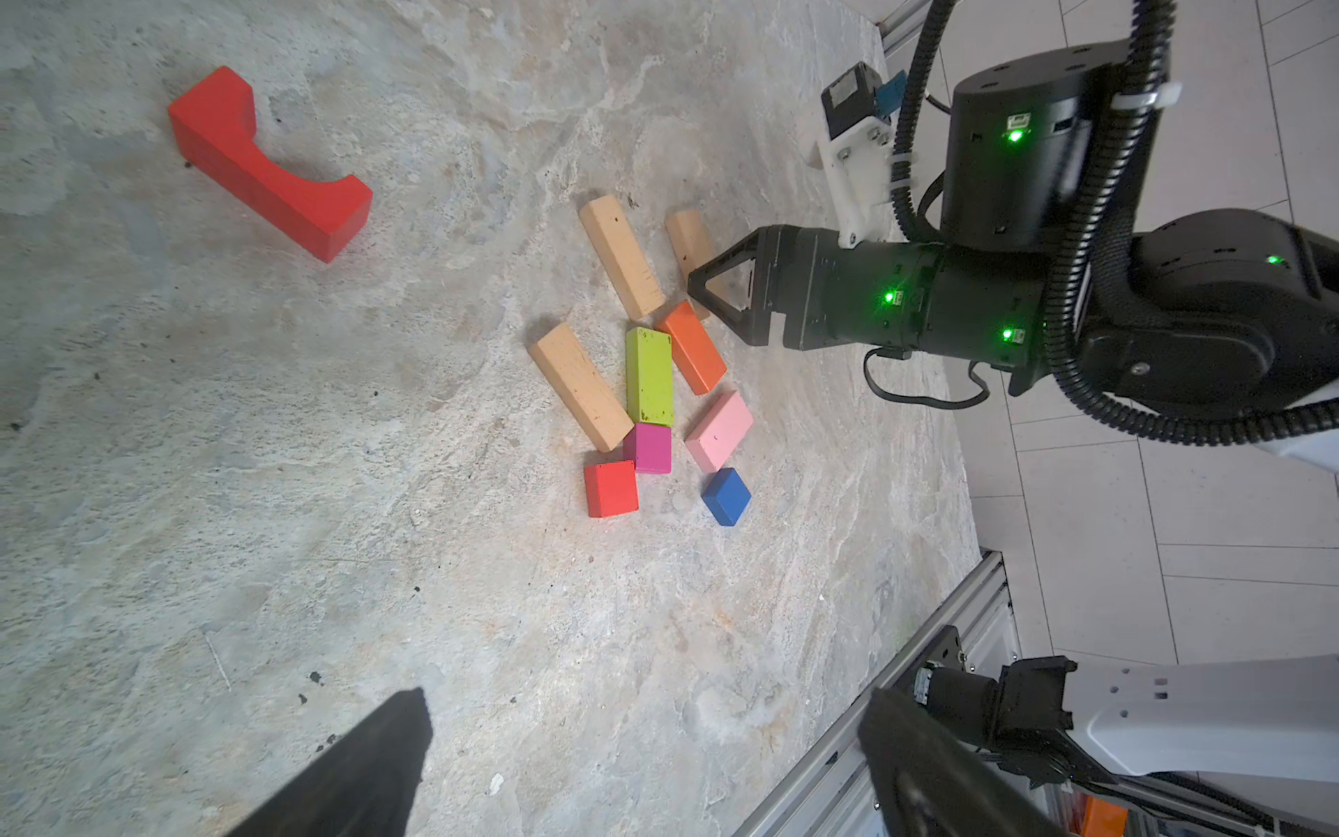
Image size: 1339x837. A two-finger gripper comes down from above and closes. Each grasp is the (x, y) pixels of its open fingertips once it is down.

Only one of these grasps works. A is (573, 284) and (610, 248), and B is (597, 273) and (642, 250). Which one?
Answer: B

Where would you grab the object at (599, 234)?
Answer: [[590, 278], [651, 252]]

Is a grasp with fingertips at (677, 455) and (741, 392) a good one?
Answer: Yes

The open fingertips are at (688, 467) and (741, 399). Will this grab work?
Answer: Yes

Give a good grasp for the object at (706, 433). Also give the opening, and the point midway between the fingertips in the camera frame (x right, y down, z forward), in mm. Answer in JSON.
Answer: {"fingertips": [[686, 400], [741, 461]], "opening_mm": 71, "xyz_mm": [53, -10, 362]}

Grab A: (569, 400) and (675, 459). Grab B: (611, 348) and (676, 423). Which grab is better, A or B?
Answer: B

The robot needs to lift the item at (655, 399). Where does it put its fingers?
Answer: [[605, 353], [683, 428]]

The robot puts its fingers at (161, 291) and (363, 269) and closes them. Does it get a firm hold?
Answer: No

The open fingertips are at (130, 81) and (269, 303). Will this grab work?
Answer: No

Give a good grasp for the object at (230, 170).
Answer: [[191, 234], [369, 165]]

